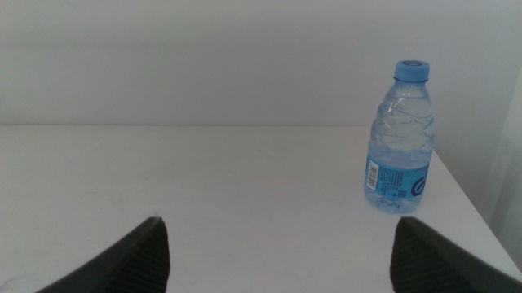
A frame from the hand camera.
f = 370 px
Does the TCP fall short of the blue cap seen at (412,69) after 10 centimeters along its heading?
Yes
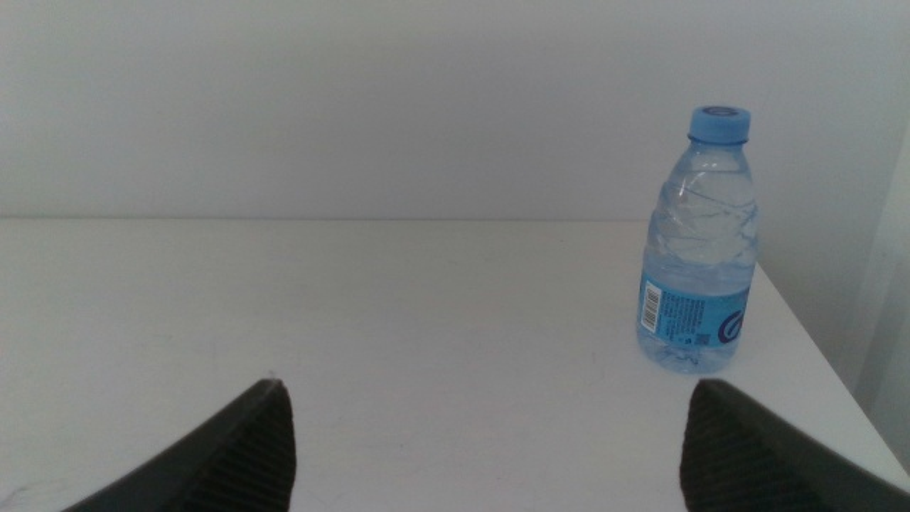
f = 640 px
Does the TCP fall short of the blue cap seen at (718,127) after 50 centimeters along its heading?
No
